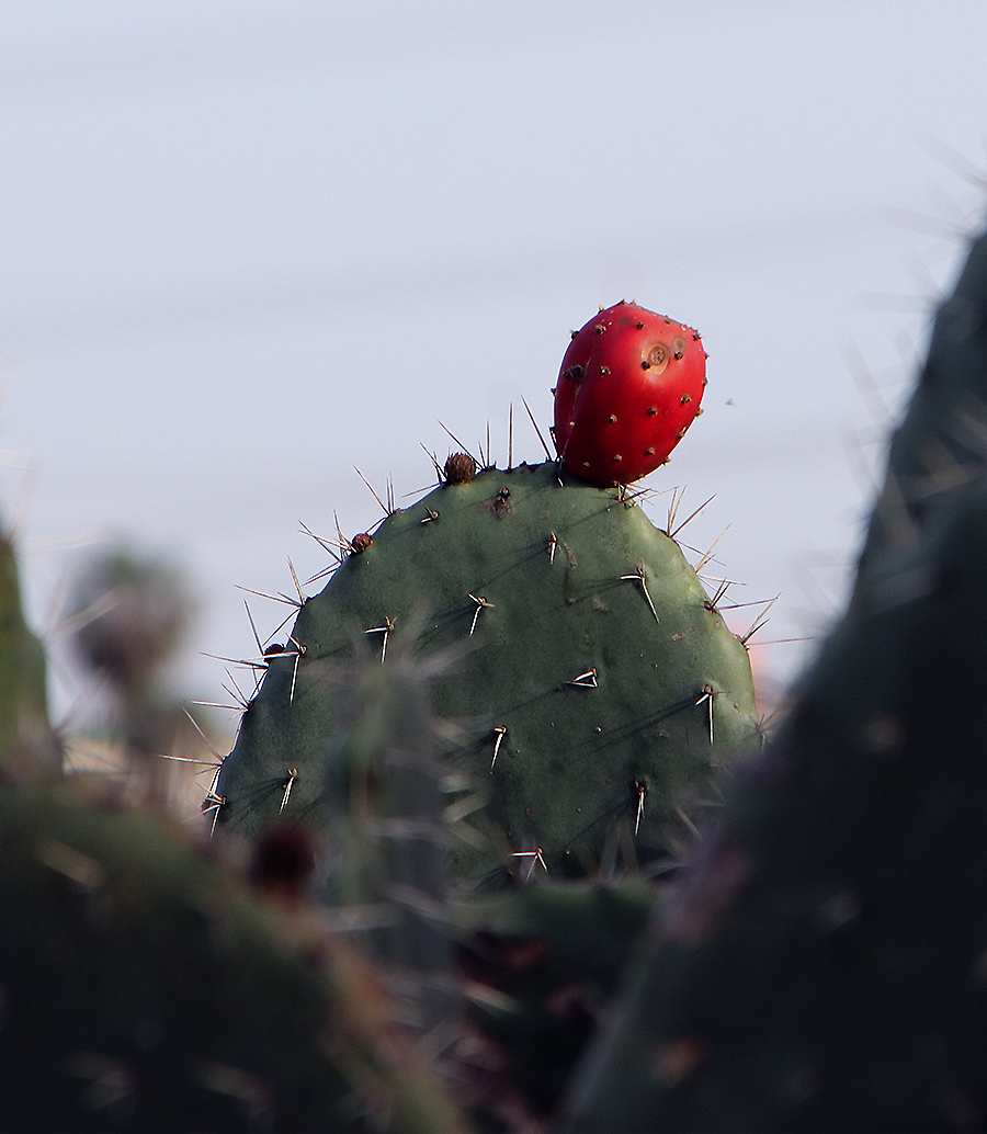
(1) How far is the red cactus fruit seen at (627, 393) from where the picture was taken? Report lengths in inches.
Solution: 31 in
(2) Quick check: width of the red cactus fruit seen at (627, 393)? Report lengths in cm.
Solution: 5 cm
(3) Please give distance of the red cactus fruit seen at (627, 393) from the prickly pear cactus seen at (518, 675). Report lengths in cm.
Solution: 10 cm
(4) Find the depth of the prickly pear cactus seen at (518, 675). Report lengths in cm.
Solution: 77 cm
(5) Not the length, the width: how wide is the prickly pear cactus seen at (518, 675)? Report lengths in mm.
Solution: 161 mm
